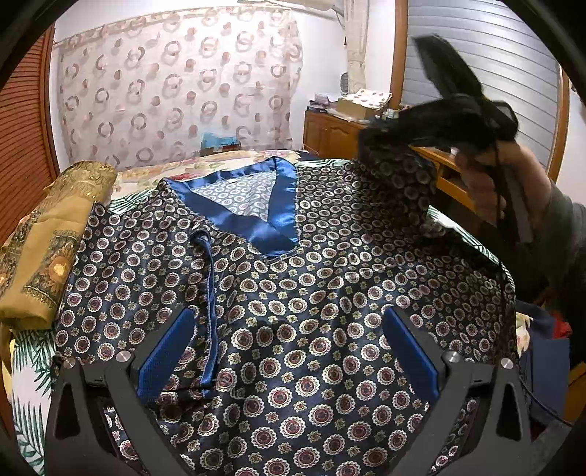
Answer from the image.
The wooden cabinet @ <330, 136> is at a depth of 180 cm.
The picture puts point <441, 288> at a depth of 21 cm.
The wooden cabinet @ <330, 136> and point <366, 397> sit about 202 cm from each other.
